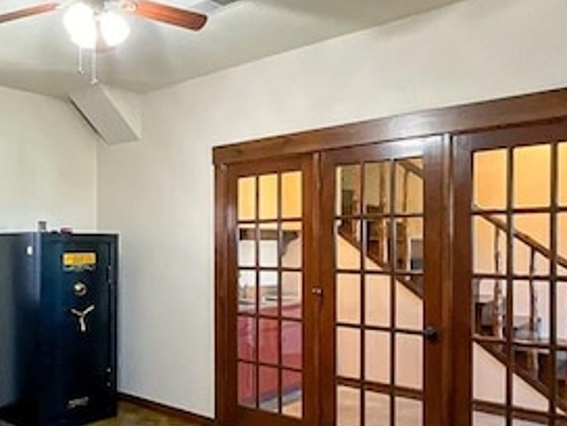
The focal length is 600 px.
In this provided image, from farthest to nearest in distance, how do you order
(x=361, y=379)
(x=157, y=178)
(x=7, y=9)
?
1. (x=157, y=178)
2. (x=361, y=379)
3. (x=7, y=9)

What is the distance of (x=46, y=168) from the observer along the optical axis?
491 centimetres

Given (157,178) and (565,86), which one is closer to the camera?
(565,86)

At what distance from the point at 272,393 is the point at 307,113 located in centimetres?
193

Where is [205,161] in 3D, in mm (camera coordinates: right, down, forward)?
(-631, -380, 4652)

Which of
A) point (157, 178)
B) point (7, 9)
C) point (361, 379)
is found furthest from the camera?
point (157, 178)

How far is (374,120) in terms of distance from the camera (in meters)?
3.85

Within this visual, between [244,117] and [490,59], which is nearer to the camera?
[490,59]

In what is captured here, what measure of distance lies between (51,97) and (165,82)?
1.06 meters

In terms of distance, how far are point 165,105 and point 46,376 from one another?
2.36 m

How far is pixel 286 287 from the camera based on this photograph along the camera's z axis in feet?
13.8

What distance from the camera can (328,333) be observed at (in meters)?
3.94

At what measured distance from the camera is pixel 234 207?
4.48 metres

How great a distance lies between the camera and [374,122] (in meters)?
3.84

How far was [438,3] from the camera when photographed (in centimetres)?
360

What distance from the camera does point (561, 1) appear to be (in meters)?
3.33

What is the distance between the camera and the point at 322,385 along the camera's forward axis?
3952 mm

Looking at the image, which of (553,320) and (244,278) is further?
(244,278)

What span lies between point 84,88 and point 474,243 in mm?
3133

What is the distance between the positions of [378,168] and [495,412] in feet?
4.97

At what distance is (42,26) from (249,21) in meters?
1.22

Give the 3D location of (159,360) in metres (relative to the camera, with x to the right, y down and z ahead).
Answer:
(-1.05, 1.23, 4.82)

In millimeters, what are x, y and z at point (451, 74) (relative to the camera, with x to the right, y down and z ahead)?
(855, -725, 3619)
